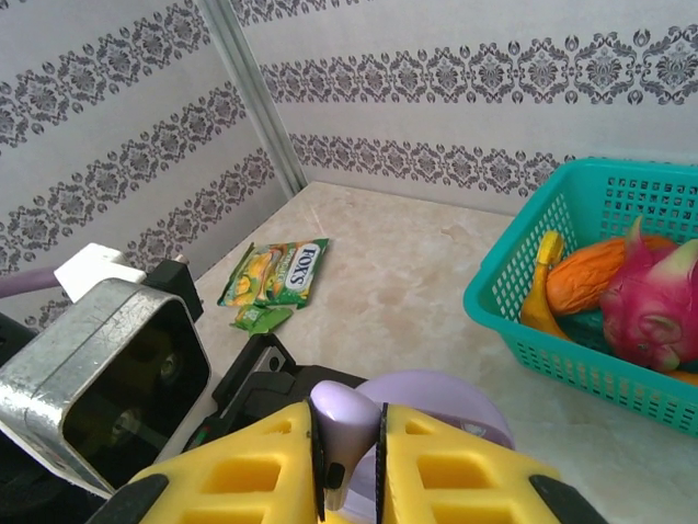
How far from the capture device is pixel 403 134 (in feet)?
2.148

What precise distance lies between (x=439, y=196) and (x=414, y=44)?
23.3 cm

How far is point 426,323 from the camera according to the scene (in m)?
0.521

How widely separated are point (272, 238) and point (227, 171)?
15.9cm

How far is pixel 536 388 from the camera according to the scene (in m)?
0.419

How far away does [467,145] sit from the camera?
0.593 meters

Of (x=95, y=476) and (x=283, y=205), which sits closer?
(x=95, y=476)

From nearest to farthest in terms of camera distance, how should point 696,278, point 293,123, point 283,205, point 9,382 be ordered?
1. point 9,382
2. point 696,278
3. point 293,123
4. point 283,205

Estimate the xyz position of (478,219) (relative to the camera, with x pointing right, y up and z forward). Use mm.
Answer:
(191, 62, 638)

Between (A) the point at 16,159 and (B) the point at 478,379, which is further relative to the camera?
(A) the point at 16,159

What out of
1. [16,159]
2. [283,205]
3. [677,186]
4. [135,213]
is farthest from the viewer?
[283,205]

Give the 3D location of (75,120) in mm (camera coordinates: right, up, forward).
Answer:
(-393, 204, 615)

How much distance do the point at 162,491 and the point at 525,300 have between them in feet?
1.405

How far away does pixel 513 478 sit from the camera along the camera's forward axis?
0.061 meters

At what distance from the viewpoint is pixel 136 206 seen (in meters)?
0.706

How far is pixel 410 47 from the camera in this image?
21.64 inches

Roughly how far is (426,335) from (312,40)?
18.33 inches

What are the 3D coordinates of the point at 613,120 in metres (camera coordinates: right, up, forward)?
(0.278, 0.150, 0.451)

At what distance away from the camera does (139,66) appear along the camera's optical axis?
659 mm

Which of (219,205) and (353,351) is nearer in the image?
(353,351)

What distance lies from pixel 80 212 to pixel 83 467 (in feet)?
2.180

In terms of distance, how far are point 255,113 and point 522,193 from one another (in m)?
0.506

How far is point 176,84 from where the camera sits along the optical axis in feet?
2.318
